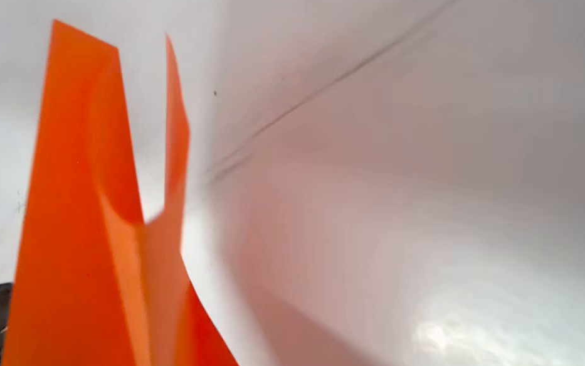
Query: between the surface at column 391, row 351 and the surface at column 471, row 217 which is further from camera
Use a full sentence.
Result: Between the surface at column 391, row 351 and the surface at column 471, row 217, the greater distance from the camera belongs to the surface at column 391, row 351.
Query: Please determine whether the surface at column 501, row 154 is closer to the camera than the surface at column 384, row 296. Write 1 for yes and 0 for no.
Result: 1
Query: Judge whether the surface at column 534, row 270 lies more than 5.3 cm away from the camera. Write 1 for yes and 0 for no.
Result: 1
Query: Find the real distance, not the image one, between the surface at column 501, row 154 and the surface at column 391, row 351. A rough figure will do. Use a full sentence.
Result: Measured in 3D, the distance from the surface at column 501, row 154 to the surface at column 391, row 351 is 7 cm.
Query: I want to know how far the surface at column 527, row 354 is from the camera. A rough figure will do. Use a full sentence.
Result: From the viewpoint of this photo, the surface at column 527, row 354 is 13 cm away.
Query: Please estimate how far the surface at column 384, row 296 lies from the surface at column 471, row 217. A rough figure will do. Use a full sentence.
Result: Measured point to point, the surface at column 384, row 296 and the surface at column 471, row 217 are 4 cm apart.
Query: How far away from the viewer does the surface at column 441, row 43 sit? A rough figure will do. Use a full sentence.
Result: Along the camera's viewing axis, the surface at column 441, row 43 is 13 cm out.
